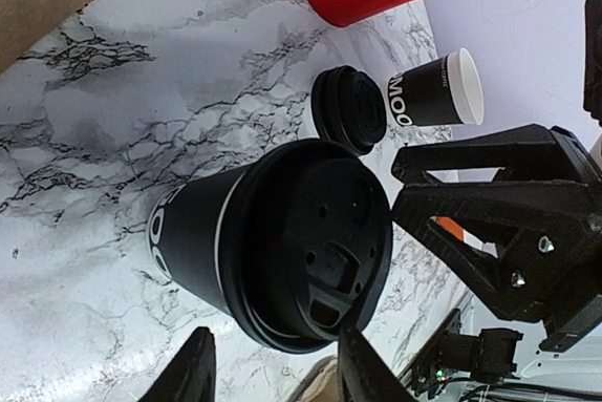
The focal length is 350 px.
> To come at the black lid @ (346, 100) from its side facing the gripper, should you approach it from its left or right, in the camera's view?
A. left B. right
A. left
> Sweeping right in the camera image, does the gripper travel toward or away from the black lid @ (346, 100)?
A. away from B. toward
B. toward
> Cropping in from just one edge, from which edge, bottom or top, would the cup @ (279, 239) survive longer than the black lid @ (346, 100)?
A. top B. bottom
A. top
